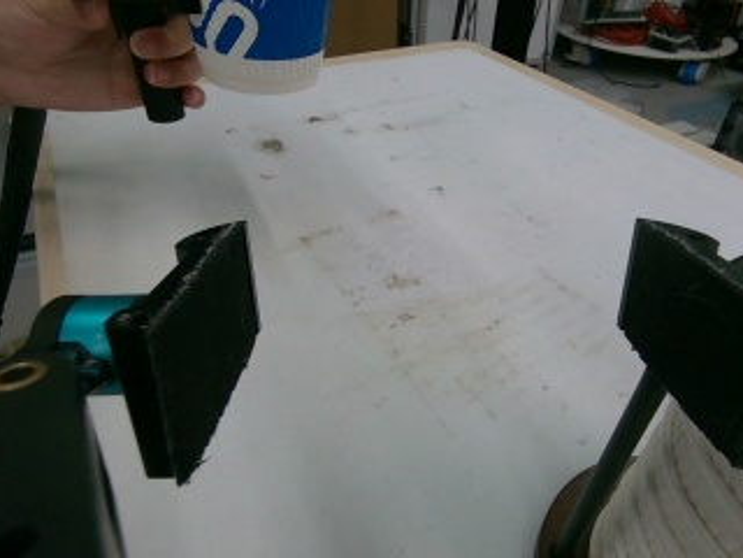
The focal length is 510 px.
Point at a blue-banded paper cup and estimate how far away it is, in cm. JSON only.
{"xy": [256, 36], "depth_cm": 21.4}
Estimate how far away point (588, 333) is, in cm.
28.1
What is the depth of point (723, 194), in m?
0.407
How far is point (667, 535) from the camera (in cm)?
13.1
